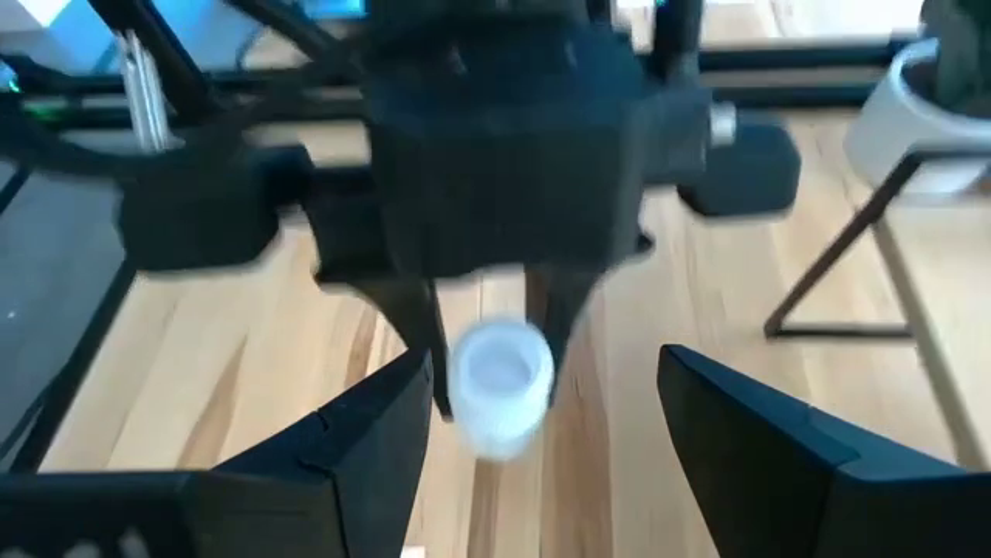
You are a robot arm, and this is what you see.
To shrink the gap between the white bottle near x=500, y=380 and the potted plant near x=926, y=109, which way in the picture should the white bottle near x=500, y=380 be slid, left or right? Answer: right
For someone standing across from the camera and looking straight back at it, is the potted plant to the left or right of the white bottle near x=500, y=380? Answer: left
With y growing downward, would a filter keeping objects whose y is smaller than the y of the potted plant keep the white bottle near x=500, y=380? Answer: no
